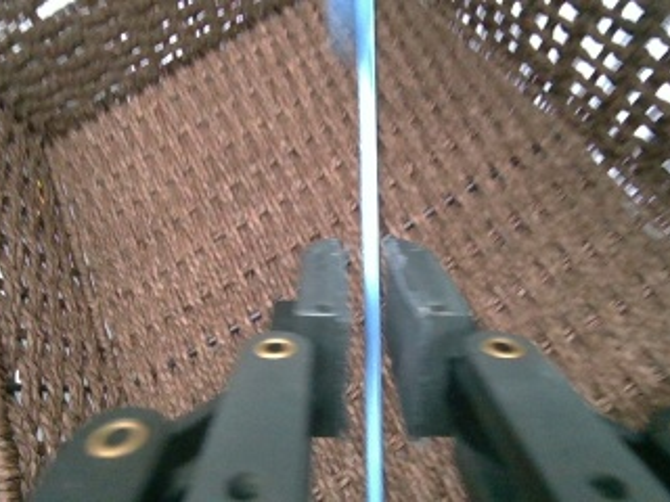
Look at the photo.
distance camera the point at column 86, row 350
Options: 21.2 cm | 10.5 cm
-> 21.2 cm
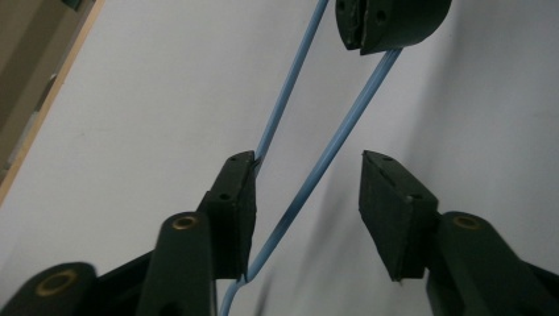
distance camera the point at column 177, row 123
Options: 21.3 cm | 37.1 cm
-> 21.3 cm
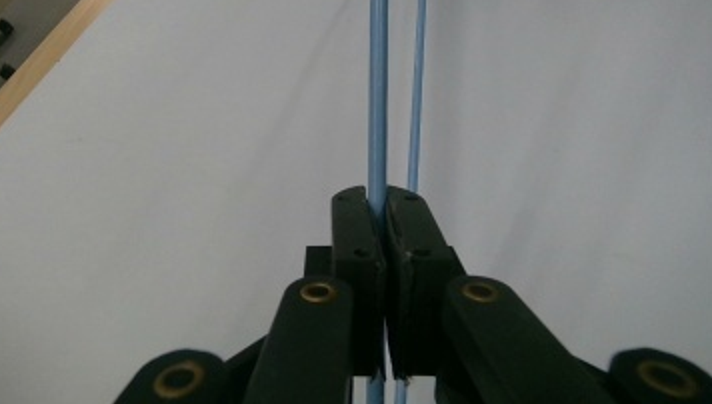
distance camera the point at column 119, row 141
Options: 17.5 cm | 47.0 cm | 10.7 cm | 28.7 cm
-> 28.7 cm
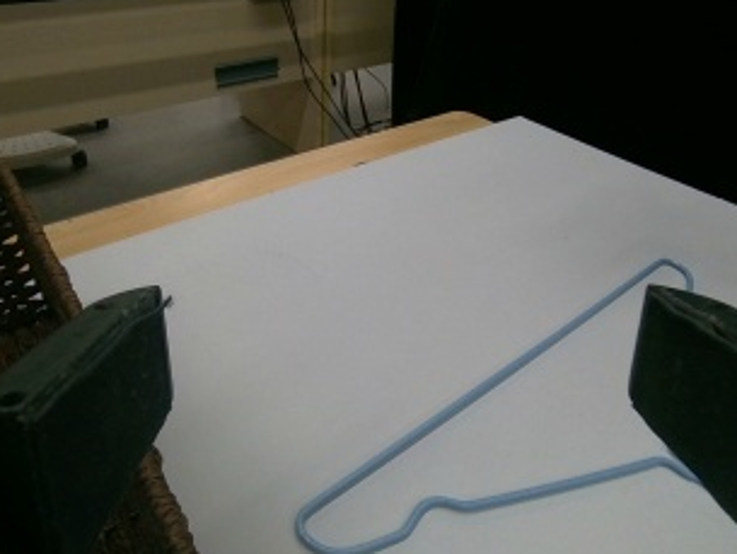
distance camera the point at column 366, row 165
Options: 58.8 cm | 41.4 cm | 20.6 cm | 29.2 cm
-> 58.8 cm
